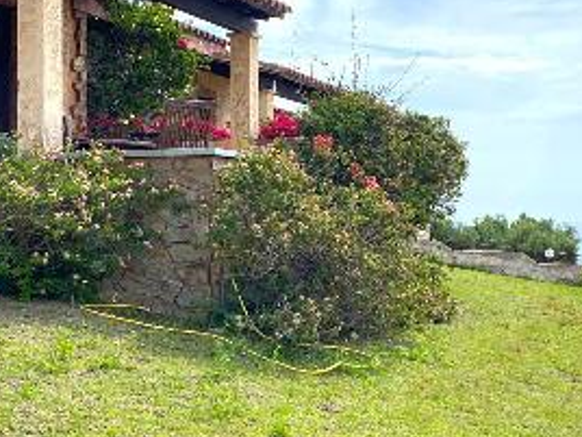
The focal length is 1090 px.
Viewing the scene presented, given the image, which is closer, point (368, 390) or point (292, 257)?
point (368, 390)

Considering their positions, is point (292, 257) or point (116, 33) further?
point (116, 33)

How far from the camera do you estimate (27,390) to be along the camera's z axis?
6.20m

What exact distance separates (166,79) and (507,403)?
325 inches

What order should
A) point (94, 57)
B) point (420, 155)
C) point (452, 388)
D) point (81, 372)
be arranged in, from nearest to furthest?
point (81, 372)
point (452, 388)
point (420, 155)
point (94, 57)

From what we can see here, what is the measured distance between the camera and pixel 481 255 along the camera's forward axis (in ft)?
71.7

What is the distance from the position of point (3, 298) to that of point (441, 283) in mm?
5576

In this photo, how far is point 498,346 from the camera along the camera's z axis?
412 inches

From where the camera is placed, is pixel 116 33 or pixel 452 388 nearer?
pixel 452 388

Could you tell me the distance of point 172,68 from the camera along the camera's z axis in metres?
14.9

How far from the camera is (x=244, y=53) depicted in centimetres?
1452

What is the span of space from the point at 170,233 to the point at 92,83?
5544 millimetres

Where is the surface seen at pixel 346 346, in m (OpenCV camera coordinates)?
(0.46, 1.06, 9.05)

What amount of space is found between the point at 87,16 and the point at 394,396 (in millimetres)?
8275

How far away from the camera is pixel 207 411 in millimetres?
6284

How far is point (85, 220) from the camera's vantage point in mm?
8897

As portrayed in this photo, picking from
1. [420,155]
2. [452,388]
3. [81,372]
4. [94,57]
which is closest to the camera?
[81,372]

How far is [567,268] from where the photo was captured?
2215 centimetres

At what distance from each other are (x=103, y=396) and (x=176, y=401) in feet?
1.42

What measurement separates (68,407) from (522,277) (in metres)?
16.4

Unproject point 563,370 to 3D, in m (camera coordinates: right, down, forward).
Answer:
(2.49, 1.39, 9.88)

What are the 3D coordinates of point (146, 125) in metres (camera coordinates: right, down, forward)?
(-1.97, -1.28, 14.88)

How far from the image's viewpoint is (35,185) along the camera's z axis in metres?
9.02
